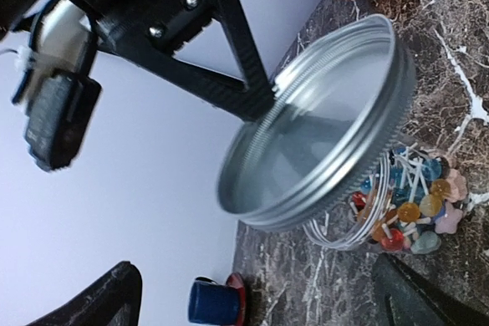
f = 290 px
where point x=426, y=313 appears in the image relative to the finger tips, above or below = below
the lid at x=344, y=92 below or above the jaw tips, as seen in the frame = above
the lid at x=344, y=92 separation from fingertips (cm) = 7.6
